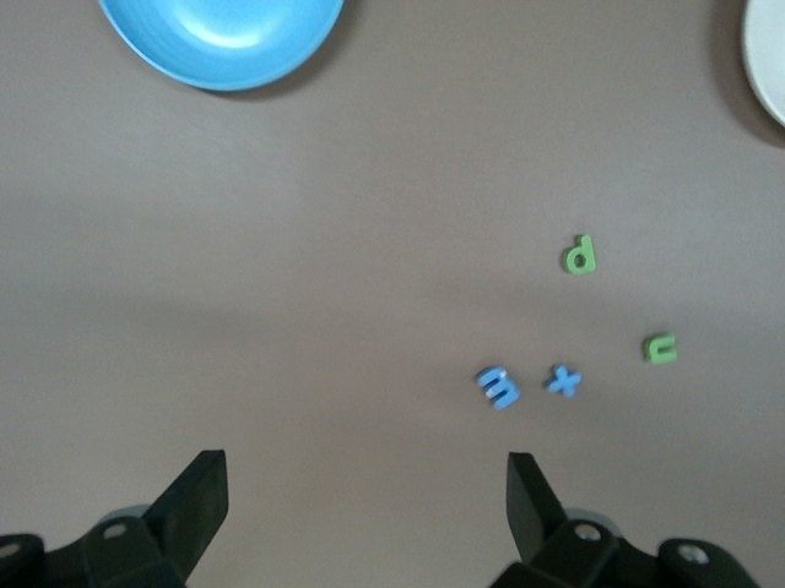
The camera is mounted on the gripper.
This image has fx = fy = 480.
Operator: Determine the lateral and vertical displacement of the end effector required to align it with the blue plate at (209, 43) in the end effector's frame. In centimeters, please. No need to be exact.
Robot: Left: 14cm, up: 25cm.
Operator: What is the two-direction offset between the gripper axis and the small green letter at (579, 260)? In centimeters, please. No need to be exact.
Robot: Right: 17cm, up: 7cm.
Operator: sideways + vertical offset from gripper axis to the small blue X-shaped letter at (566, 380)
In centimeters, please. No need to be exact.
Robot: Right: 16cm, down: 4cm.
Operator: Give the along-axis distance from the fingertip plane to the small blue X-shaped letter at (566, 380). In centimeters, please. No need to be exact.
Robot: 27cm.
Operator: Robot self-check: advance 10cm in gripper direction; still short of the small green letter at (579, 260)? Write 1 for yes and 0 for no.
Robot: 1
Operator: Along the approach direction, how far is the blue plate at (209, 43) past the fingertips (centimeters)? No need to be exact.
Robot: 24cm.
